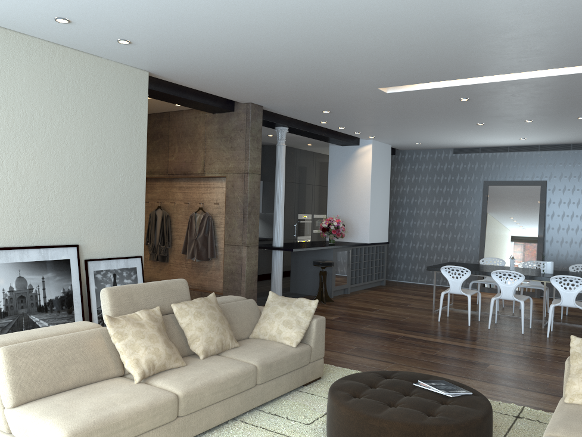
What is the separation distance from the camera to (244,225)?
24.0 ft

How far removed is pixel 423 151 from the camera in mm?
11753

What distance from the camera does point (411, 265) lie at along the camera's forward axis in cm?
1190

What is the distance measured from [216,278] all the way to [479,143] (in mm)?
6060

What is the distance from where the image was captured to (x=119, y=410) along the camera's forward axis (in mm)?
2964

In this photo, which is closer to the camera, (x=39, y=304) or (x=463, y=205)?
(x=39, y=304)

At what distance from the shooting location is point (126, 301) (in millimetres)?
3803

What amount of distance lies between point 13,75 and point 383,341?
4.76 m

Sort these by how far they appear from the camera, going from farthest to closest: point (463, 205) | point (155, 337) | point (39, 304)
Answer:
point (463, 205) > point (39, 304) > point (155, 337)

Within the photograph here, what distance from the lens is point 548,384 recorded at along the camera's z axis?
4.88m

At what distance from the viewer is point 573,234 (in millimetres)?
10079

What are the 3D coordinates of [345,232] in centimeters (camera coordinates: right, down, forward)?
(104, 27, 1008)

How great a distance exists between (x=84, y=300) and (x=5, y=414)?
2.31 meters

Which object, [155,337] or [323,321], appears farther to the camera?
[323,321]

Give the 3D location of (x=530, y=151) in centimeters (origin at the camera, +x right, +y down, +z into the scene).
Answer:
(478, -133, 1052)

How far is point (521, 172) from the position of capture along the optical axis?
10.6m

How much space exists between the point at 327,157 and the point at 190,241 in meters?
6.43

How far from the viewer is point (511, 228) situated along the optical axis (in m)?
10.6

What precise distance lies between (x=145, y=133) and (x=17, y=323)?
91.7 inches

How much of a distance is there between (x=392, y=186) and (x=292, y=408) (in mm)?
8736

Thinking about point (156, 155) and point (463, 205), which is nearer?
point (156, 155)

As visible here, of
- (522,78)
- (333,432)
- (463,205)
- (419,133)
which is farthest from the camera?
(463,205)

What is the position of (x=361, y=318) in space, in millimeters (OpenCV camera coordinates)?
(1028, 1454, 7703)
